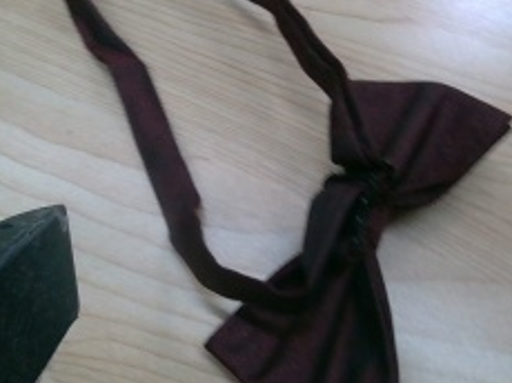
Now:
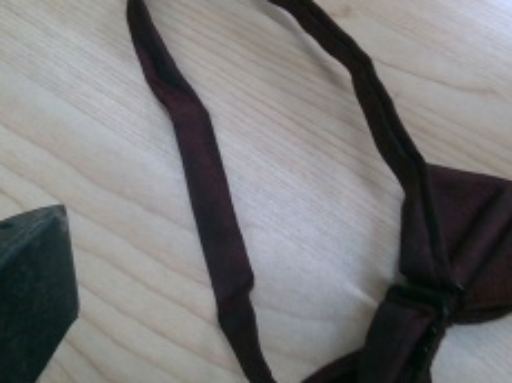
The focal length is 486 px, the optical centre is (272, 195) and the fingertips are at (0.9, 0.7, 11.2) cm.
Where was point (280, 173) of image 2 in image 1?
[217, 109]
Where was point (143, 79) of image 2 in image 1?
[83, 45]
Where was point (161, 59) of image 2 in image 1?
[98, 26]
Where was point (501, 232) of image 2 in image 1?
[428, 124]
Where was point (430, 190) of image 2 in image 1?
[352, 92]
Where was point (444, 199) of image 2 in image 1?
[371, 108]
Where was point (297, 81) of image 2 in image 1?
[226, 31]
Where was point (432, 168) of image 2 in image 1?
[357, 83]
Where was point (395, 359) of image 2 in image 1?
[330, 226]
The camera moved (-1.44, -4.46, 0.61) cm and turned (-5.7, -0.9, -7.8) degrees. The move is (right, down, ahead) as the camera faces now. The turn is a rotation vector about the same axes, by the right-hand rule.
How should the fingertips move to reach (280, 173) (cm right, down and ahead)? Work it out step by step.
Same point in image 1: (217, 109)
Lens distortion: small
Corrected for the turn = (217, 109) rotated by (5.7, 0.9, 7.8) degrees = (239, 52)
Shift in y = 52 − 173 = -121 px
Pixels from centre = 52 − 195 = -143 px
Depth = (focal length × move down − pixels from centre × move ahead) / shift = (486 × (-4.46) − (-143) × 0.61) / (-121) = (-2167.56 − (-87.23)) / (-121) = -2080.33 / (-121) = 17.2 cm
Right of the camera = (x − centre x) × depth / focal length = (280 − 272) × 17.2 / 486 = 0.3 cm
Down from the camera = (y − centre y) × depth / focal length = (173 − 195) × 17.2 / 486 = -0.8 cm
From the fingertips = (right, down, depth) − fingertips = (0.3, -0.8, 17.2) − (0.9, 0.7, 11.2) = (-0.6, -1.5, 6.0) cm
Between the fingers? no
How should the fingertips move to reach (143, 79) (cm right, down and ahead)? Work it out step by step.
Same point in image 1: (83, 45)
Lens distortion: small
Corrected for the turn = (83, 45) rotated by (5.7, 0.9, 7.8) degrees = (111, -34)
Shift in y = -34 − 79 = -113 px
Pixels from centre = -34 − 195 = -229 px
Depth = (focal length × move down − pixels from centre × move ahead) / shift = (486 × (-4.46) − (-229) × 0.61) / (-113) = (-2167.56 − (-139.69)) / (-113) = -2027.87 / (-113) = 17.9 cm
Right of the camera = (x − centre x) × depth / focal length = (143 − 272) × 17.9 / 486 = -4.8 cm
Down from the camera = (y − centre y) × depth / focal length = (79 − 195) × 17.9 / 486 = -4.3 cm
From the fingertips = (right, down, depth) − fingertips = (-4.8, -4.3, 17.9) − (0.9, 0.7, 11.2) = (-5.7, -5.0, 6.7) cm
Between the fingers? no
